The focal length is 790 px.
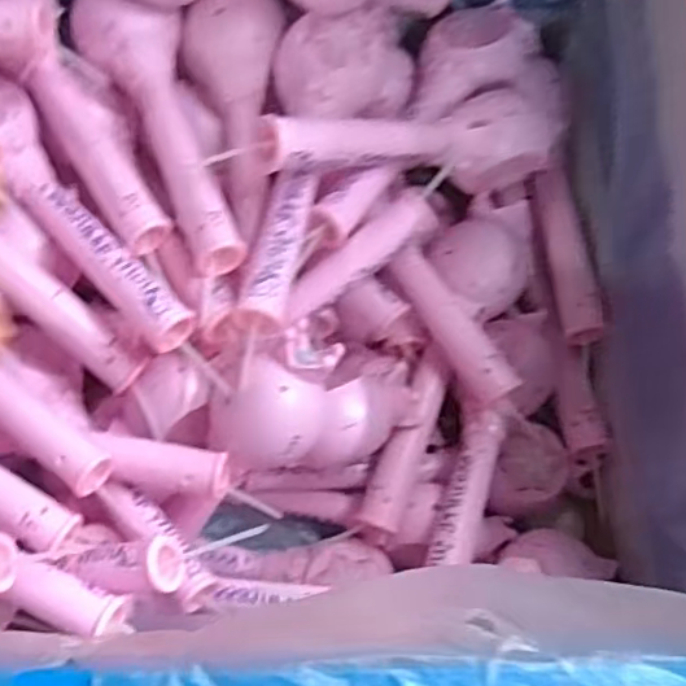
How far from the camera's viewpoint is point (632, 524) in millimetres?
670

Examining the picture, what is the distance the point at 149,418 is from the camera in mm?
594

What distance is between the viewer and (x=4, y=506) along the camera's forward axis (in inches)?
20.07

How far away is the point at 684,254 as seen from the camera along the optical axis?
0.611m

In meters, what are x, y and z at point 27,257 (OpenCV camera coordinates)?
(-0.243, -0.065, 0.590)

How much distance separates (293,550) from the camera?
0.686 m

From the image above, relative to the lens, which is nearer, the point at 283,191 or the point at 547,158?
the point at 283,191

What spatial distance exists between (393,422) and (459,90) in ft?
0.945

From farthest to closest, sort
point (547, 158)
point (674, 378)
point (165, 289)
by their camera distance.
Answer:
point (547, 158)
point (674, 378)
point (165, 289)

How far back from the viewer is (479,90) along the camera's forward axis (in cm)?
72.5

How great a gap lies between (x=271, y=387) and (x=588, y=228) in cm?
34.8

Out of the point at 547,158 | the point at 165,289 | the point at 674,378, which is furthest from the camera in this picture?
the point at 547,158

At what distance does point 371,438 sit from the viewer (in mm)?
639

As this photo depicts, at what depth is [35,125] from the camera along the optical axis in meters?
0.620

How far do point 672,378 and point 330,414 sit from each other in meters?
0.249

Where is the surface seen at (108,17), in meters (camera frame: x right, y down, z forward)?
(-0.186, -0.250, 0.630)

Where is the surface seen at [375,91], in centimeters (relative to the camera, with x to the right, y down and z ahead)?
(2.1, -20.1, 68.7)

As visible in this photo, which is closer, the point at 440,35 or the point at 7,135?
the point at 7,135

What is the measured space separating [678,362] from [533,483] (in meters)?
0.162

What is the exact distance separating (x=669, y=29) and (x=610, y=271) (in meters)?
0.181

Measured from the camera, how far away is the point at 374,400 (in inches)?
24.66

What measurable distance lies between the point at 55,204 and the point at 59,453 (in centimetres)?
19.1

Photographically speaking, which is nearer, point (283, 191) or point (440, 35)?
point (283, 191)
